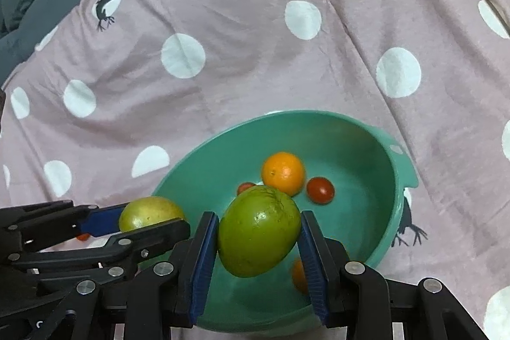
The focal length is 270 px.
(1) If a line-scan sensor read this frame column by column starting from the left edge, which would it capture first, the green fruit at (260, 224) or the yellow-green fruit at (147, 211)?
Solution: The yellow-green fruit.
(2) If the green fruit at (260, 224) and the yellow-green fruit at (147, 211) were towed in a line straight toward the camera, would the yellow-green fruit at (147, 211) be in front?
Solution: No.
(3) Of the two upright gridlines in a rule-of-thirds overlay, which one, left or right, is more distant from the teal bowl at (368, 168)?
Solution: Left.
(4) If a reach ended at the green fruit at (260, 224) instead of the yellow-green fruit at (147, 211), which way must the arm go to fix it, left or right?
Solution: Left.
